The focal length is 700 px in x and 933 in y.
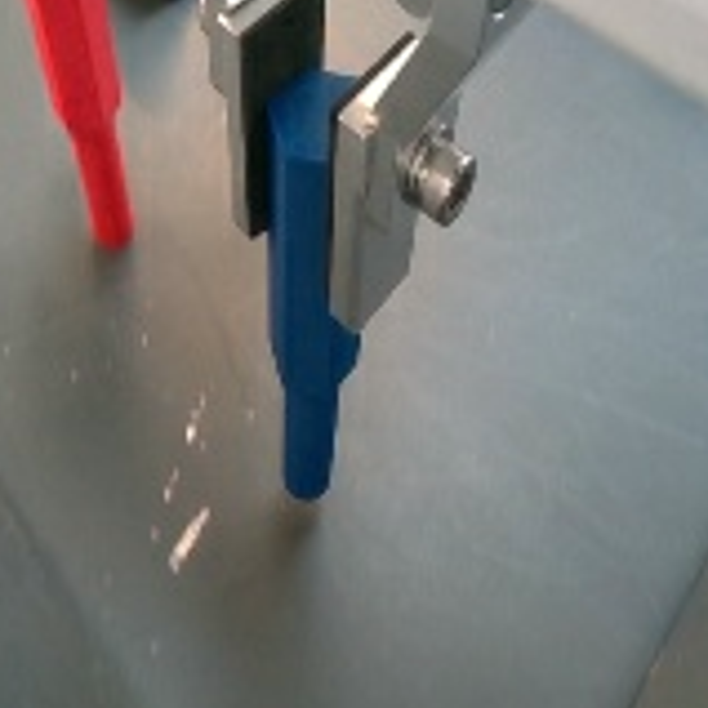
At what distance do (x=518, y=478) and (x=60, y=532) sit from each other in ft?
0.480

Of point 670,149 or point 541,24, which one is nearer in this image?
point 670,149

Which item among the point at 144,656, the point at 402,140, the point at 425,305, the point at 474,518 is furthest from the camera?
the point at 425,305

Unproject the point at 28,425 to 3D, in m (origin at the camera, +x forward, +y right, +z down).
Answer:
(0.220, -0.108, 0.018)

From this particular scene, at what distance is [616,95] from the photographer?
12.42 inches

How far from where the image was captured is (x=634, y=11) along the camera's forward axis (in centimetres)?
6.8

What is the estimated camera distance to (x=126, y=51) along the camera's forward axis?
30.3cm

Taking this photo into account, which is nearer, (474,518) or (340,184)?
(340,184)

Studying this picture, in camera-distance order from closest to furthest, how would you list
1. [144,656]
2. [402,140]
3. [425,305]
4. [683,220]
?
[402,140] → [144,656] → [425,305] → [683,220]

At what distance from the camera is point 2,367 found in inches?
9.01

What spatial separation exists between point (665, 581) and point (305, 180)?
0.154 m

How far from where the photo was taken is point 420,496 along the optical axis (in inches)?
8.83

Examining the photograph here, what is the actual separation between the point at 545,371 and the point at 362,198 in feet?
0.472

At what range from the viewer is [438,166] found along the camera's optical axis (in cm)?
11.5

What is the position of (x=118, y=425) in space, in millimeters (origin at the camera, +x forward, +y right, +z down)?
(224, -78, 18)

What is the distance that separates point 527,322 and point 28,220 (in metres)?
0.190

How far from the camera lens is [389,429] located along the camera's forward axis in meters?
0.234

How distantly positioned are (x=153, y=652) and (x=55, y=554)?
0.129 feet

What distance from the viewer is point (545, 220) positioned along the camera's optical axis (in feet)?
0.920

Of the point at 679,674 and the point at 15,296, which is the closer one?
the point at 679,674

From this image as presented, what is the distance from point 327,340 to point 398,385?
0.263 feet

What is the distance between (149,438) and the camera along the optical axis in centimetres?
22.3

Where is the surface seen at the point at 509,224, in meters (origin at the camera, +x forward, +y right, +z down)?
(0.278, 0.060, -0.037)
